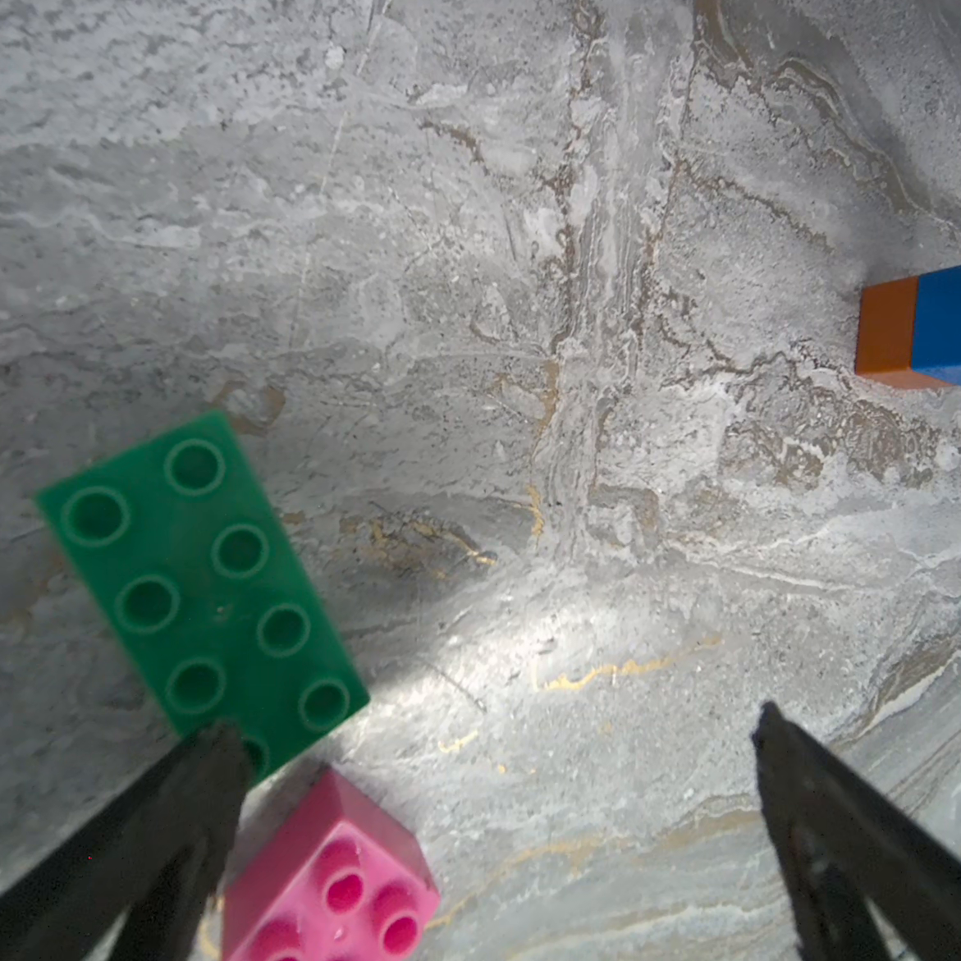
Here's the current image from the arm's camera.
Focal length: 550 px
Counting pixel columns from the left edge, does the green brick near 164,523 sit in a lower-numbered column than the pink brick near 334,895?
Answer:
yes
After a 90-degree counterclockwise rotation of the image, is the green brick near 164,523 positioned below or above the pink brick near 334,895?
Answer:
below
